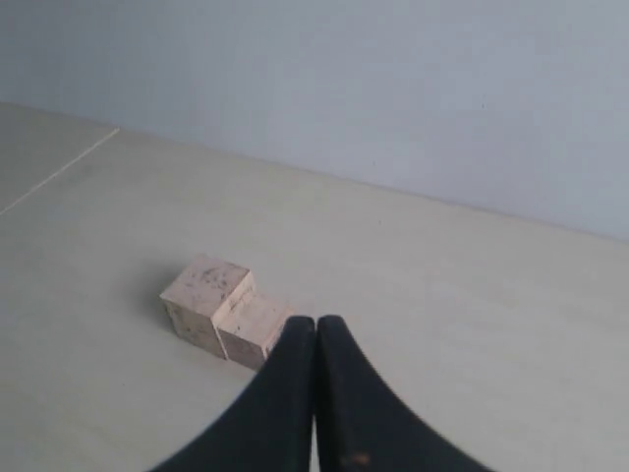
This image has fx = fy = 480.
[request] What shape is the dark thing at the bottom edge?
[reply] Pointed, like a triangle
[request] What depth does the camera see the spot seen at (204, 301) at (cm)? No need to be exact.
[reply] 55
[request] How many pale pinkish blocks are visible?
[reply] Two
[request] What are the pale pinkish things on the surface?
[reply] Small blocks
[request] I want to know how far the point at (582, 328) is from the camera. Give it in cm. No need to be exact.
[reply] 55
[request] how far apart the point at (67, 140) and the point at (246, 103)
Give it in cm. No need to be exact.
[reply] 45
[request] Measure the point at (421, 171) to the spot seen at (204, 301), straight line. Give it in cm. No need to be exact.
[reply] 37
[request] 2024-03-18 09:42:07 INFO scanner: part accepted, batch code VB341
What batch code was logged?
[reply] The logged batch code was VB341.
